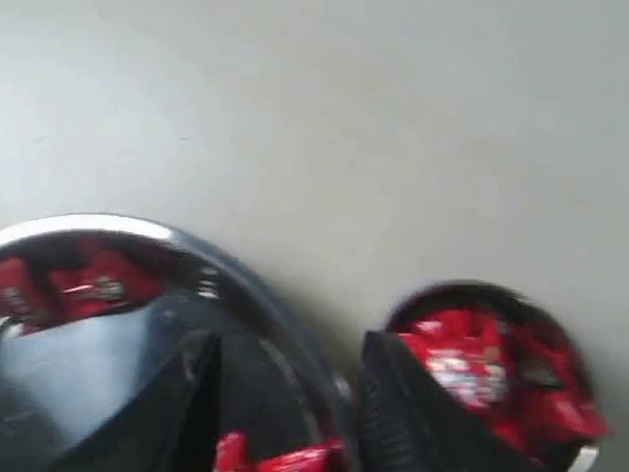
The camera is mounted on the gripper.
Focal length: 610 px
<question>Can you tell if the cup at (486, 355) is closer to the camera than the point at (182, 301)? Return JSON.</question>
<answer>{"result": true}</answer>
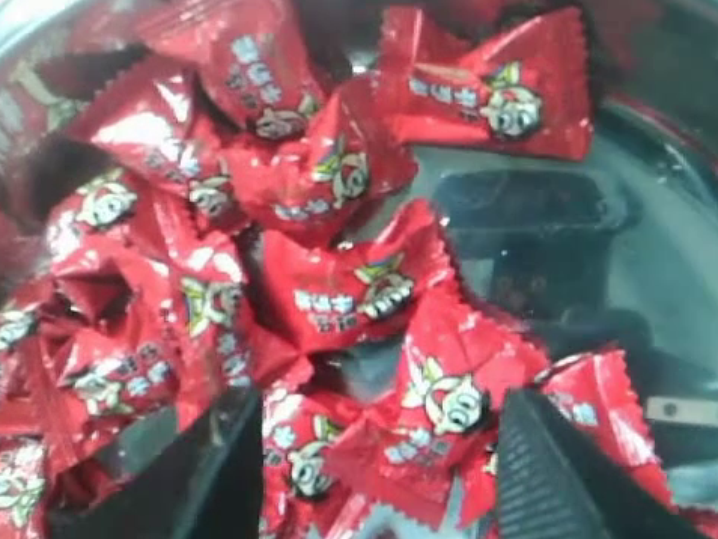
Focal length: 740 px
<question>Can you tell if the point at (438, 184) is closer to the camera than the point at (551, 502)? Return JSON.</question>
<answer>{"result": false}</answer>
